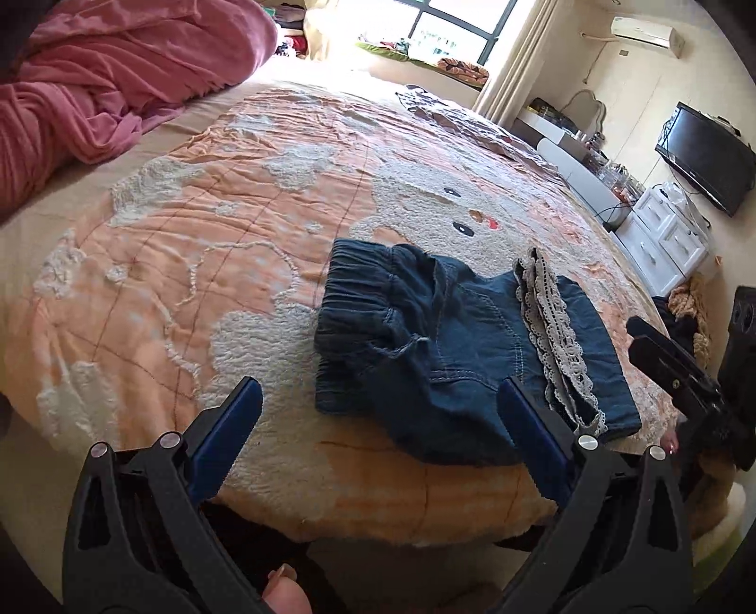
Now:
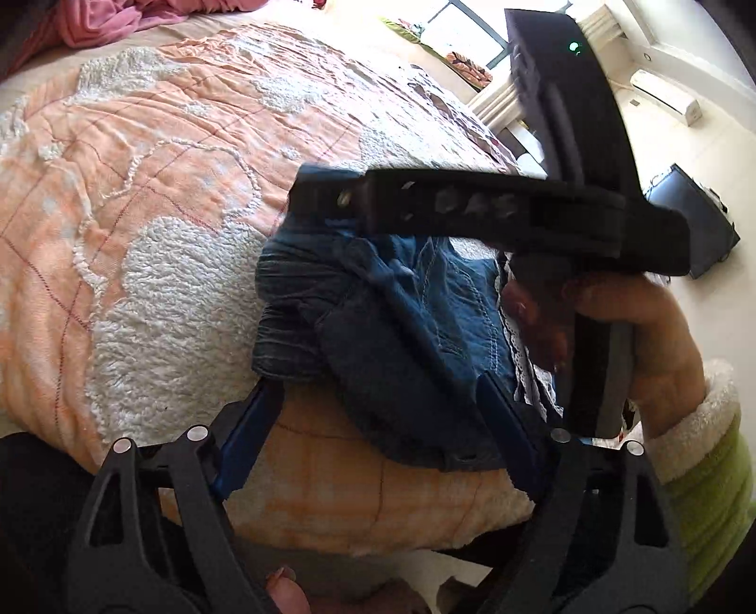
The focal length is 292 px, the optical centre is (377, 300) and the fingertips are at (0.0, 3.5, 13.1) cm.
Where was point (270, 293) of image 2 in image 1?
[321, 354]
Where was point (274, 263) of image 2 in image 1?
[323, 336]
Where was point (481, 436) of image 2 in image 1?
[504, 442]
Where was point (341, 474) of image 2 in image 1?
[392, 476]
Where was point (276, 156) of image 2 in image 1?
[303, 234]
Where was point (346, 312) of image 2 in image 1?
[380, 367]
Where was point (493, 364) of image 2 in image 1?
[519, 370]
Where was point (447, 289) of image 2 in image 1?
[465, 317]
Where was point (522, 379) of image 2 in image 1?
[551, 377]
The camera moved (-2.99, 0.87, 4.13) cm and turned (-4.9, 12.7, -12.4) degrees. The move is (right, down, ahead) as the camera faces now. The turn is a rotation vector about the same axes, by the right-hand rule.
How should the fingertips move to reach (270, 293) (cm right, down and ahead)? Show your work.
Match in image 1: (321, 354)
Lens distortion: too large to triangulate
Depth by eye: about 11.1 cm
Right of the camera: about -4.3 cm
Down from the camera: about -0.3 cm
From the fingertips = (right, down, depth) - fingertips = (-4.3, -0.3, 11.1) - (0.0, 3.5, 13.1) = (-4.3, -3.8, -2.0) cm
Between the fingers? no
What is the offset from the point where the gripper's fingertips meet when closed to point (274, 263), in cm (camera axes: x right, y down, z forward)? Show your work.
Match in image 1: (323, 336)
Lens distortion: too large to triangulate
Depth by eye: about 11.2 cm
Right of the camera: about -4.2 cm
Down from the camera: about -1.5 cm
From the fingertips = (right, down, depth) - fingertips = (-4.2, -1.5, 11.2) - (0.0, 3.5, 13.1) = (-4.2, -5.0, -1.9) cm
Between the fingers? no
